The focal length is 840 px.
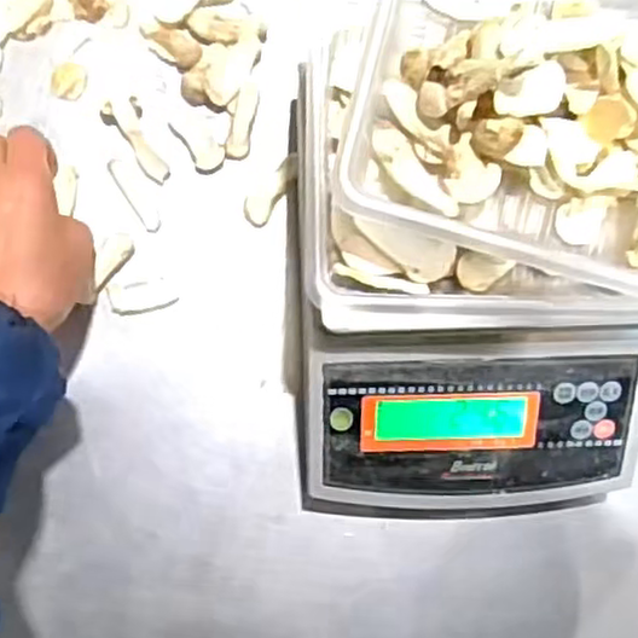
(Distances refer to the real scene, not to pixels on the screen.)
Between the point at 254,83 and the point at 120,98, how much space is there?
8.2 cm

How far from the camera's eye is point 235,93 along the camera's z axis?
0.530 metres

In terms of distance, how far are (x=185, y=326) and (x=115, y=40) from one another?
0.581 ft

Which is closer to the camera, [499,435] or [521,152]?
[521,152]

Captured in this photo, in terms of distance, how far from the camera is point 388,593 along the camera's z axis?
50.3cm

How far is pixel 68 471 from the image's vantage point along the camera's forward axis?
1.655 ft

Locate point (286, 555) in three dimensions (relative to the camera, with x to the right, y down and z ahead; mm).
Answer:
(-20, 146, 502)

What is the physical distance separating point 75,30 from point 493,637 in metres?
0.450

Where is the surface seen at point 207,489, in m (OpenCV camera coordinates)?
(-0.069, 0.106, 0.504)

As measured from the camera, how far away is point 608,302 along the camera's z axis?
42.9 centimetres

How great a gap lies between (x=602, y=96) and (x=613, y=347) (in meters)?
0.136

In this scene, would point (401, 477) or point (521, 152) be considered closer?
point (521, 152)

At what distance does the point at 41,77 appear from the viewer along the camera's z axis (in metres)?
0.530

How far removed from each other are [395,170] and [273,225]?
5.59 inches

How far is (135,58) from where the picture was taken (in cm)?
53.5

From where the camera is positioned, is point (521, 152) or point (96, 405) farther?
point (96, 405)

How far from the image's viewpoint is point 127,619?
49.2cm

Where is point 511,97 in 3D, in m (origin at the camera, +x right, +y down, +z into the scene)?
(0.083, -0.093, 0.383)

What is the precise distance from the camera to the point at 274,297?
0.520 metres

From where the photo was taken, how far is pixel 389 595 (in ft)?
1.652

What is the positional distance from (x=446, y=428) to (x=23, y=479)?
0.257m
